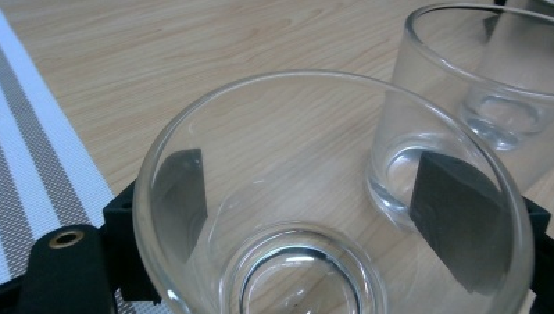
1. Identify whichever of the surface at column 254, row 256 and the surface at column 299, row 28 lies farther from the camera.
a: the surface at column 299, row 28
b: the surface at column 254, row 256
a
2. Find the depth of the surface at column 153, row 132.
a: 19.0 centimeters
b: 11.3 centimeters
a
3. Let me know the depth of the surface at column 49, row 191.
a: 25.7 centimeters
b: 15.7 centimeters
b
4. depth of the surface at column 61, row 261
a: 5.6 centimeters
b: 2.3 centimeters
c: 3.6 centimeters
d: 1.4 centimeters
a
5. I want to know how far the surface at column 178, row 81 is from the camera.
a: 6.0 centimeters
b: 11.7 centimeters
c: 23.1 centimeters
c
6. How far away does the surface at column 56, row 28 sit from the point where this was shot?
a: 20.7 centimeters
b: 29.1 centimeters
c: 14.7 centimeters
b
7. The surface at column 49, row 191 from the surface at column 153, row 132, distance?
a: 6.2 centimeters
b: 3.3 centimeters
a
